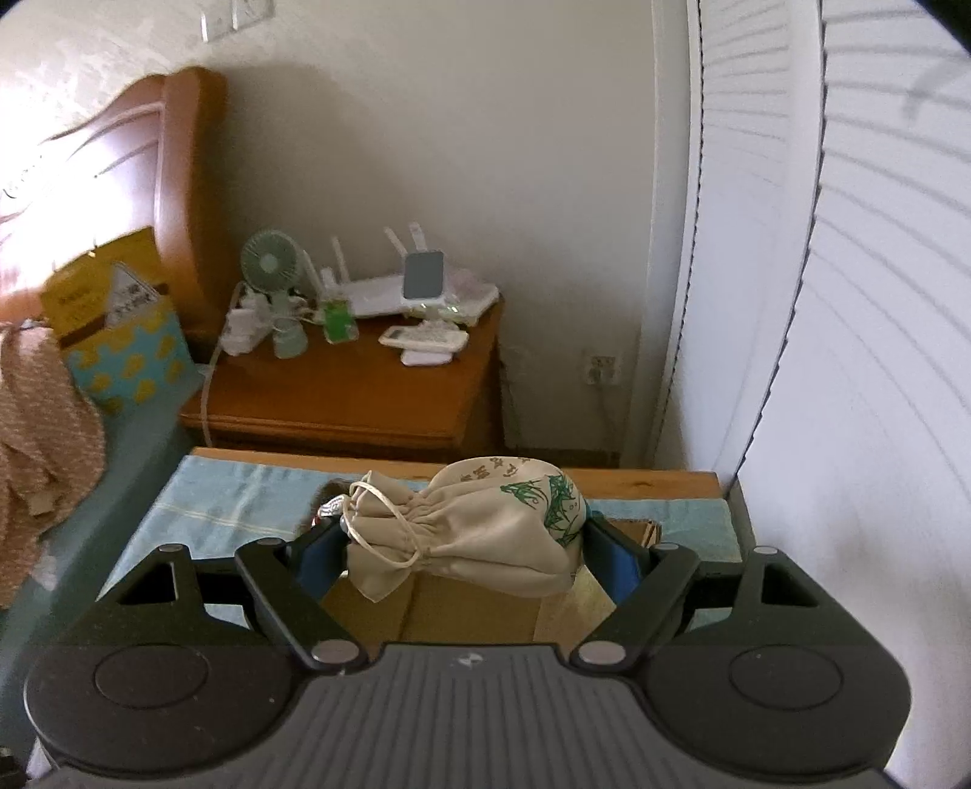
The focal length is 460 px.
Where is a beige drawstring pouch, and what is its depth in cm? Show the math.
Position in the image: (500, 524)
Endpoints: (347, 532), (582, 525)
Apparent size = √((582 - 347)² + (532 - 525)²) = 235 px
Actual size ≈ 6.5 cm
Depth = focal length · actual size / apparent size = 460 · 6.5 / 235 = 12.7 cm
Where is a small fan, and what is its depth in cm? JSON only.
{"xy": [271, 264], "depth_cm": 65.7}
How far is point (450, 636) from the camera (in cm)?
28.0
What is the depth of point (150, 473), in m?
0.603
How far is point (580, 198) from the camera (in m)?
0.719
